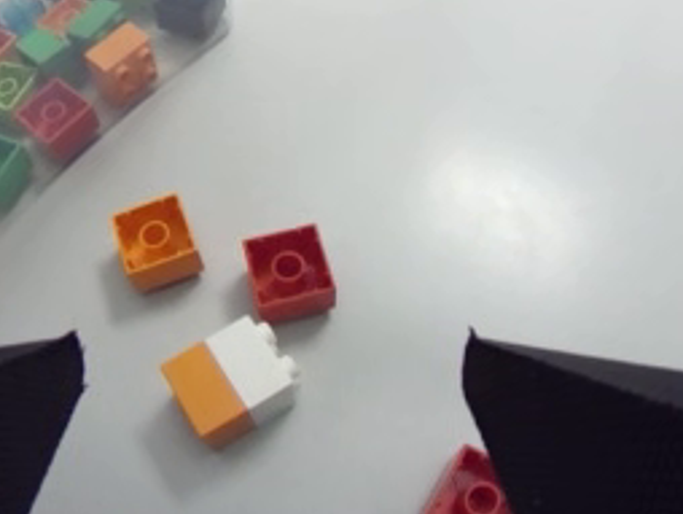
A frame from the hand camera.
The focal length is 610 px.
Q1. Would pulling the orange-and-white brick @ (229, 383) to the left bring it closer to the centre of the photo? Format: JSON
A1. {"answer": "no"}

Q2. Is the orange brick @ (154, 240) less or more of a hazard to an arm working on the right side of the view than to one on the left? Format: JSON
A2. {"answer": "less"}

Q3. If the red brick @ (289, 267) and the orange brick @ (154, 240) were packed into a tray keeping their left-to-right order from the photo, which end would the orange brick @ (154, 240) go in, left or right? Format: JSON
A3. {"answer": "left"}

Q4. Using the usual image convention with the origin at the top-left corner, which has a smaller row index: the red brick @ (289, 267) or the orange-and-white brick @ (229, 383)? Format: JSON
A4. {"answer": "the red brick"}

